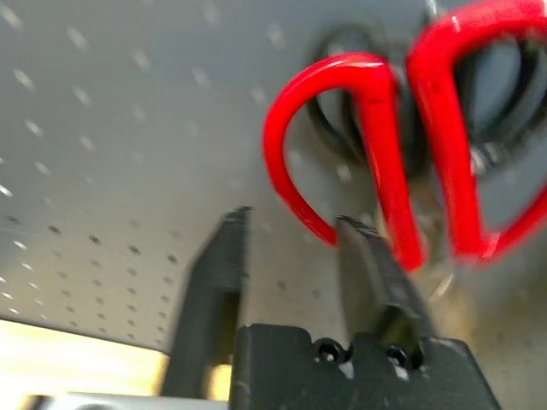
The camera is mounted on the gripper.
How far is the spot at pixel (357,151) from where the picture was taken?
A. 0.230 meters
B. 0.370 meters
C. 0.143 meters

C. 0.143 meters

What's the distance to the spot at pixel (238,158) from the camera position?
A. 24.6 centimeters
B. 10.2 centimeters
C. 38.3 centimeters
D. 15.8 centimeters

D. 15.8 centimeters

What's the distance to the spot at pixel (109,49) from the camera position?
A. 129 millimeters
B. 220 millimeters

A. 129 millimeters

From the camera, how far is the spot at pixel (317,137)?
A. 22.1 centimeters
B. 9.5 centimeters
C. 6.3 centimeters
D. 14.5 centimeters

D. 14.5 centimeters

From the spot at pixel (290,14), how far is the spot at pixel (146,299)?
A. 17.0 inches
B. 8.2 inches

B. 8.2 inches

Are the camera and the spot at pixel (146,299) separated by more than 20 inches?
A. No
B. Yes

A. No

